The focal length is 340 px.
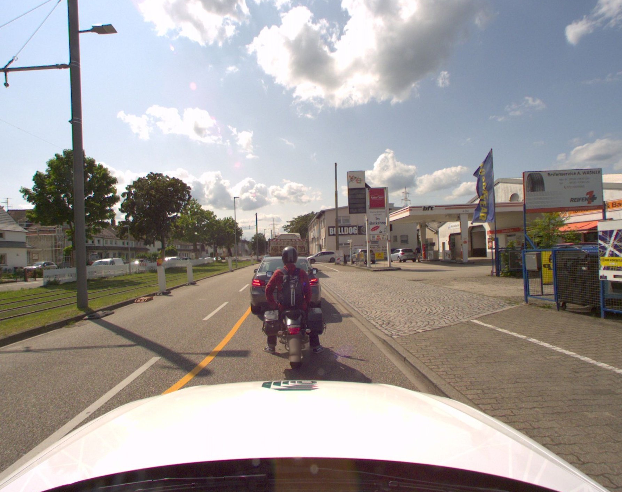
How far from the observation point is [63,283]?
2270 centimetres

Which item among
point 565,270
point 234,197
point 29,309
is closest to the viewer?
point 565,270

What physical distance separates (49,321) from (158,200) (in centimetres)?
3516

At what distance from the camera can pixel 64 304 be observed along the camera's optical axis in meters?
11.2

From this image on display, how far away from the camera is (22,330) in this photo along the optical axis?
6.87 meters

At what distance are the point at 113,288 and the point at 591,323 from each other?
19642 millimetres

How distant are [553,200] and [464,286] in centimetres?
484

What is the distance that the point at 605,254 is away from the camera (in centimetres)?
625

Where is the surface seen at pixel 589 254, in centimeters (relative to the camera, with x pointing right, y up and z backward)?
(548, -17, -717)

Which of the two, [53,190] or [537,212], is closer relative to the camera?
[537,212]

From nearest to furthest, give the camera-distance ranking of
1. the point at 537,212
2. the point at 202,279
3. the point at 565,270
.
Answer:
the point at 565,270, the point at 537,212, the point at 202,279

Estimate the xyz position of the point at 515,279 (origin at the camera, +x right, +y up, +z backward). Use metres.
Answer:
(8.88, -1.45, -15.59)

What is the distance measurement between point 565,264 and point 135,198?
4280 centimetres

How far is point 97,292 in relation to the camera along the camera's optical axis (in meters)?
15.6

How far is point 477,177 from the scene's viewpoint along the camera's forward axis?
18.2 metres

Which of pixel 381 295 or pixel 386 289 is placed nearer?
pixel 381 295

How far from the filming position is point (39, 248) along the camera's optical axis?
45.1m

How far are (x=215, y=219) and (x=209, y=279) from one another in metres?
38.8

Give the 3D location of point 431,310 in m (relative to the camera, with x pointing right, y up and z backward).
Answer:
(2.83, -1.53, -8.25)

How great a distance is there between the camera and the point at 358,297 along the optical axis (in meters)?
11.1

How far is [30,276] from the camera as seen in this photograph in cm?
3254

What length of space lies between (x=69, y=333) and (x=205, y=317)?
9.48ft
